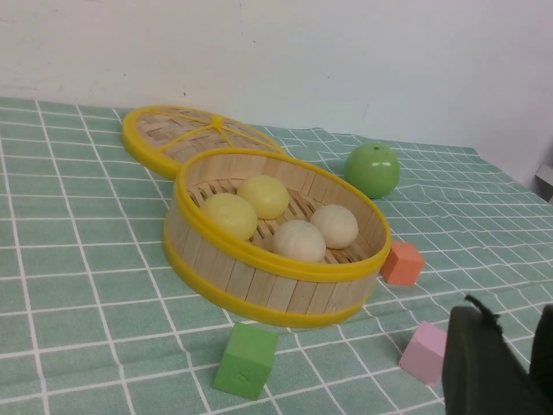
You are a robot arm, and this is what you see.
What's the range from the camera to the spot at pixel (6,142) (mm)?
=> approximately 570 millimeters
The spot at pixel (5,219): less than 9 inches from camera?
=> no
